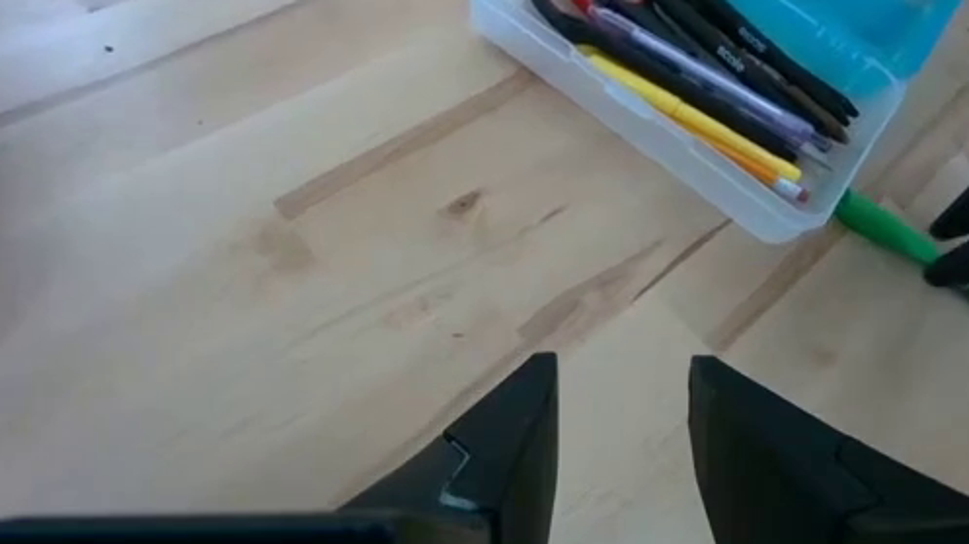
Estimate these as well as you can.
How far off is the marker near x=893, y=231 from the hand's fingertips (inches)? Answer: Roughly 11.4 in
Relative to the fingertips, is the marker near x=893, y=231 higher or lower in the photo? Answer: Higher
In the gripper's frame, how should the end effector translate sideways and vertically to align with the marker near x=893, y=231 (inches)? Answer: Right 6.6 in, then down 1.6 in
